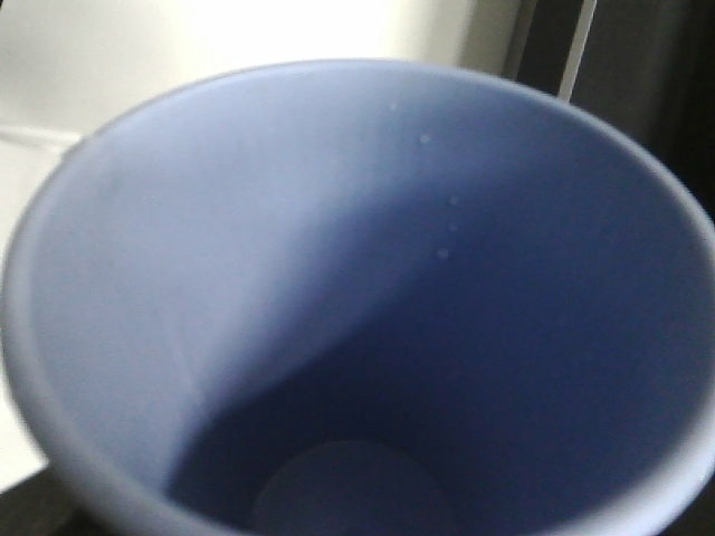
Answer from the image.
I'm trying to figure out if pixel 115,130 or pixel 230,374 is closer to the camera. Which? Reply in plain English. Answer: Pixel 115,130, I think.
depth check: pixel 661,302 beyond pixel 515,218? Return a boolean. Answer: False
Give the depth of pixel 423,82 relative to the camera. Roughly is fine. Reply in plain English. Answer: Approximately 94 millimeters.
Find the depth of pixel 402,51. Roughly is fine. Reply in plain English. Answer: 328 millimeters or so.
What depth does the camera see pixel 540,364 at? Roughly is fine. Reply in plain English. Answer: 89 millimeters or so.
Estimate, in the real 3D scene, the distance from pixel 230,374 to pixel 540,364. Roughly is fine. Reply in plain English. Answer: Straight line: 57 millimeters.
